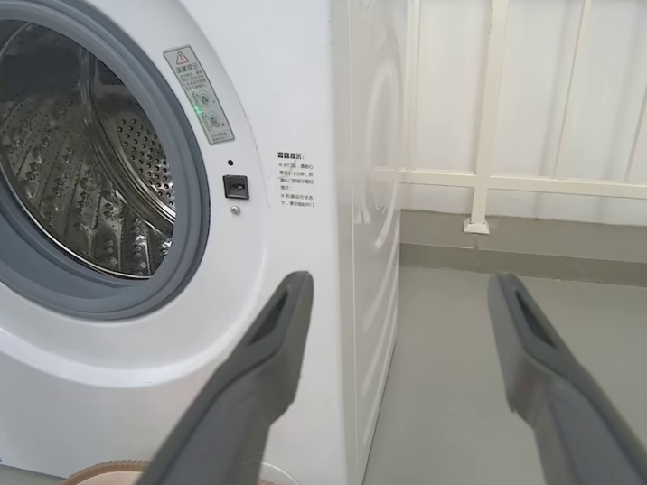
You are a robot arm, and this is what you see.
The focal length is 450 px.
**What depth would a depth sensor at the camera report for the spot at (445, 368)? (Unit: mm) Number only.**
871

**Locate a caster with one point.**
Not in the image.

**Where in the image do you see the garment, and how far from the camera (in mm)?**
Not in the image.

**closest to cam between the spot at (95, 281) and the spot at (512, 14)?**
spot at (95, 281)

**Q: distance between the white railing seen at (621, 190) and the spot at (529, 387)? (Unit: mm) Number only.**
1342

